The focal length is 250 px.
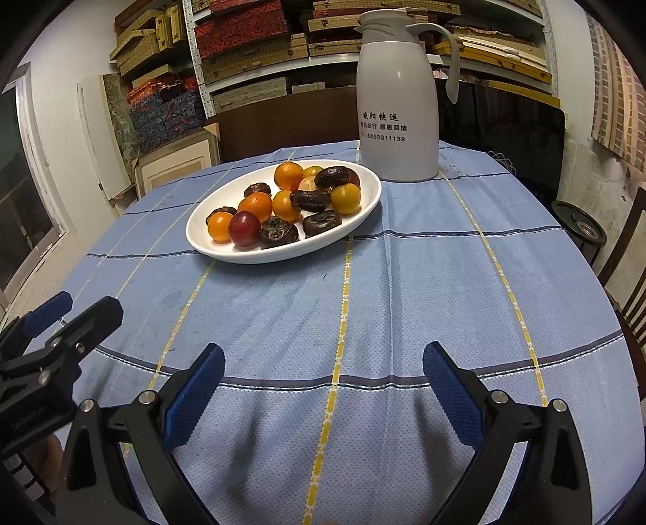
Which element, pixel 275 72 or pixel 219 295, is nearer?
pixel 219 295

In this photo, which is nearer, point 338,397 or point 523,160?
point 338,397

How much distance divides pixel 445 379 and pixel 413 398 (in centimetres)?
6.1

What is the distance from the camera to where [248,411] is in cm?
14.5

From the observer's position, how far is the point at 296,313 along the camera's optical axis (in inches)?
8.04

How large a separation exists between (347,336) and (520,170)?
5.016ft

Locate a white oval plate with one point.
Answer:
(363, 201)

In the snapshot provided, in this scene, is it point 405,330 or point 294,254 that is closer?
point 405,330

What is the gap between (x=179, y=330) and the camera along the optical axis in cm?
20.4

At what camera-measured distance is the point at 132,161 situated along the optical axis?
42.31 inches

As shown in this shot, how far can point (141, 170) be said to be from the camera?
3.603ft

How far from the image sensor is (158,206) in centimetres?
48.0

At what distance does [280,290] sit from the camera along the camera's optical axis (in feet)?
0.74

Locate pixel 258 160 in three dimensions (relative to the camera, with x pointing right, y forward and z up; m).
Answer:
(-0.163, 0.555, 0.285)

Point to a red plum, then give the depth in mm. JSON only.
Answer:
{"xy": [244, 229], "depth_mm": 248}

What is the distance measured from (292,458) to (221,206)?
34.6 cm

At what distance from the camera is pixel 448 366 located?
87mm

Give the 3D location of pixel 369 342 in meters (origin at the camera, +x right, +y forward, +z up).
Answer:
(0.032, 0.173, -0.049)

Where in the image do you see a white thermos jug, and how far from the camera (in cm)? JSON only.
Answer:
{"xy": [398, 96], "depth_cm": 27.7}

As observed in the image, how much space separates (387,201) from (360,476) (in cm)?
30.9
